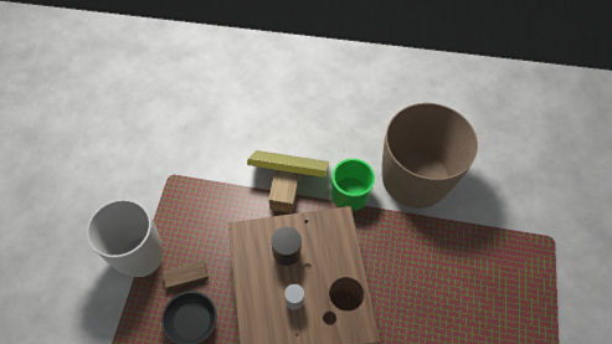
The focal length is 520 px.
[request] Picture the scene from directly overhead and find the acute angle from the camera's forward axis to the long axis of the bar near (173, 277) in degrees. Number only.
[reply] 71
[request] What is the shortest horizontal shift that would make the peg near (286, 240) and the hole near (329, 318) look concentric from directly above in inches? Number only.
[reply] 5
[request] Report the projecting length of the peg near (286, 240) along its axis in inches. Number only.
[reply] 2
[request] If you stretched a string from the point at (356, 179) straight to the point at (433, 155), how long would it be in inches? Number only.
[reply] 6
